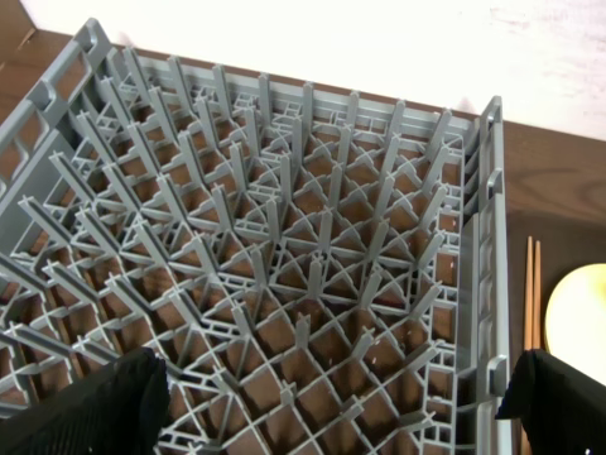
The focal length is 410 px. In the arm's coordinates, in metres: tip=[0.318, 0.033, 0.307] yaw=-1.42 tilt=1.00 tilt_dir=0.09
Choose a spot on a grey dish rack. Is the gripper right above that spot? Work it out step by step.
Grey dish rack: at (231, 220)
Where the gripper would land: (299, 446)
Gap right in the image ≈ -0.085 m
Gap up in the image ≈ 0.215 m
Image right, in the arm's axes = (cos(yaw), sin(yaw)) = (cos(-1.42), sin(-1.42)) = (0.150, -0.989)
Image up, in the arm's axes = (-sin(yaw), cos(yaw)) = (0.989, 0.150)
Move = gap right × image right + gap up × image up = -0.085 × (0.150, -0.989) + 0.215 × (0.989, 0.150) = (0.200, 0.116) m
New position = tip + move = (0.318, 0.033) + (0.200, 0.116) = (0.518, 0.149) m
Length of the move = √(0.200² + 0.116²) = 0.231 m
Lined up (within 0.02 m)? 0.231 ≥ 0.02, so no
